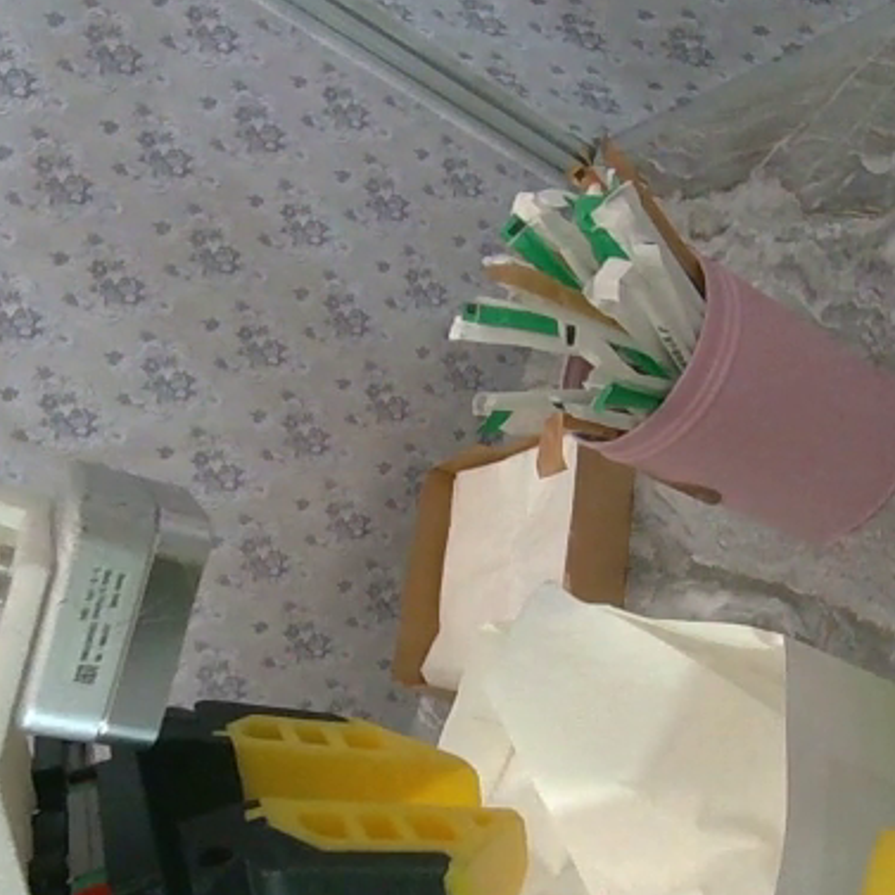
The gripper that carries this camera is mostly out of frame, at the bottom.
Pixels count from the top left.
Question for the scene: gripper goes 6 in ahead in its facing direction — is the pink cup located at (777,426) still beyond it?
Yes
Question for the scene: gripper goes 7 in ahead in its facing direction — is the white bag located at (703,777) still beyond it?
No
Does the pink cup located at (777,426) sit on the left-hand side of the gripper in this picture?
No
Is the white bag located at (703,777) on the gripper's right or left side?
Right
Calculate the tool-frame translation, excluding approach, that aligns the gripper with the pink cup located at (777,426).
Right 7.1 in and down 2.9 in
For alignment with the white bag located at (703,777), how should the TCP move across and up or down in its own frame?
Right 3.1 in and down 3.6 in
